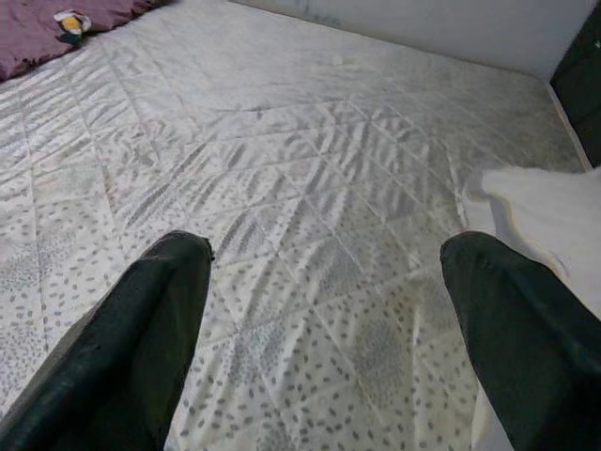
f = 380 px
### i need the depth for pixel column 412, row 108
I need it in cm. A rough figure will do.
92

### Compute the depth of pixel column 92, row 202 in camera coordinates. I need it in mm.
566

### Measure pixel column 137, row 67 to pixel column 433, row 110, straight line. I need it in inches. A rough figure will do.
28

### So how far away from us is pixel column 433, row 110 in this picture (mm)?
925

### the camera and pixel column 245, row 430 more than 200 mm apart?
Yes

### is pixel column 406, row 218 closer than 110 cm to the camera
Yes

